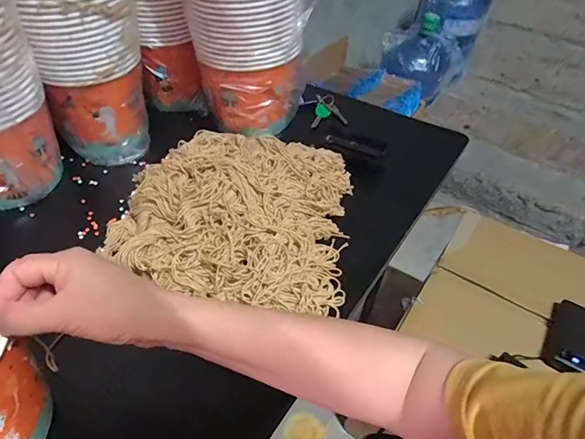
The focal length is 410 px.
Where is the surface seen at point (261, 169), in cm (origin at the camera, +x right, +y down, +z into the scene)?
(-4.3, -6.6, 54.0)

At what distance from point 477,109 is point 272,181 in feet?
5.68

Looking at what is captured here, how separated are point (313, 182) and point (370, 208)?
0.741 feet

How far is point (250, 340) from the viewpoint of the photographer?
0.29 metres

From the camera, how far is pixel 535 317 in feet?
2.87

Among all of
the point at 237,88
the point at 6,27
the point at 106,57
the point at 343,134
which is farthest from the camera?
the point at 343,134

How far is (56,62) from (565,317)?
39.42 inches

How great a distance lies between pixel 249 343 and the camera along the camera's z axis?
29.0 centimetres

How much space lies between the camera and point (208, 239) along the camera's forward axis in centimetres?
48.6

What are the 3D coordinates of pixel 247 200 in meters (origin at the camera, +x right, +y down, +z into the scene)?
(-0.058, -0.023, 0.504)

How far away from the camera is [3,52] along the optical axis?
1.402ft

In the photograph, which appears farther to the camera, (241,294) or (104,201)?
(104,201)

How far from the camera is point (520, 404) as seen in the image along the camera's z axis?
25.9cm

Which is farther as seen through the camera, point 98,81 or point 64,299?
point 98,81

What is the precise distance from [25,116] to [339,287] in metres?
0.43

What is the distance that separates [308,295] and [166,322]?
8.03 inches

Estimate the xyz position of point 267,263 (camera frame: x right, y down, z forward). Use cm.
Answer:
(-2.9, 5.0, 45.8)

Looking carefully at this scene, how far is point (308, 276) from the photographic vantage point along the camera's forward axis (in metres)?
0.46

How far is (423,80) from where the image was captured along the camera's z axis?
63.73 inches

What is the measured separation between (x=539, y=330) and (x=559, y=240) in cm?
117.8

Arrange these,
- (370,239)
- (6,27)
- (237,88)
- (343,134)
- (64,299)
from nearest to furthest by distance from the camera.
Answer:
(64,299)
(6,27)
(237,88)
(343,134)
(370,239)

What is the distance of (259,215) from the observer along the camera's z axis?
492 mm

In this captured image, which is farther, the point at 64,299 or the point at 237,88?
the point at 237,88
